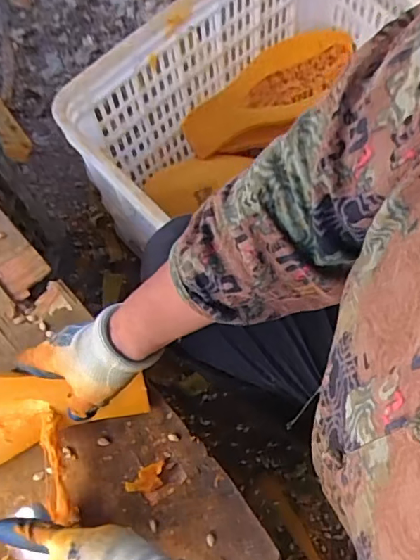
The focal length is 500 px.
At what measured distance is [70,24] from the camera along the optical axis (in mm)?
1205

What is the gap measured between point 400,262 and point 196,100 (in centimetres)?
74.8

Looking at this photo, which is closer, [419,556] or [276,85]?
[419,556]

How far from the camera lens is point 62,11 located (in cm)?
122.5

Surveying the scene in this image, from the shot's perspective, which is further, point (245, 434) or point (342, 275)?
point (245, 434)

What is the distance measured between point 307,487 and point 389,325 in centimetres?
57.9

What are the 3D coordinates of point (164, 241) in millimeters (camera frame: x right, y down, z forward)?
(-44, -33, 545)

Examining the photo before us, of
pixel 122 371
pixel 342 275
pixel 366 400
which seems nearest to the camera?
pixel 366 400

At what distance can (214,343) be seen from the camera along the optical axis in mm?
500

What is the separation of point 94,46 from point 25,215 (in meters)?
0.52

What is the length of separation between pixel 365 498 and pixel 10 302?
1.550 feet

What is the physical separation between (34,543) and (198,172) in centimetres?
66.9

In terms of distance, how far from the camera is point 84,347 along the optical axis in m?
0.45

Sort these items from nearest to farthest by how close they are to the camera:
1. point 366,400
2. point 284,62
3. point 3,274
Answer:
point 366,400
point 3,274
point 284,62

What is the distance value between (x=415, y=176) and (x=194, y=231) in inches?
7.16

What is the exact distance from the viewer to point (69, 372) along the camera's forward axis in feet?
1.47

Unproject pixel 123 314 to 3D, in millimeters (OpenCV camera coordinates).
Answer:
(-71, 33, 432)

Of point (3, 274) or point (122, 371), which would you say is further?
point (3, 274)

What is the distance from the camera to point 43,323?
58.7cm

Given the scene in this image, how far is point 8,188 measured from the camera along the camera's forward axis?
0.77 meters

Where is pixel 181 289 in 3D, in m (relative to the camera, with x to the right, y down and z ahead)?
(-0.021, 0.011, 0.404)

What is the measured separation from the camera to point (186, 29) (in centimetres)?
83.6

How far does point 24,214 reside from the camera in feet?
2.67
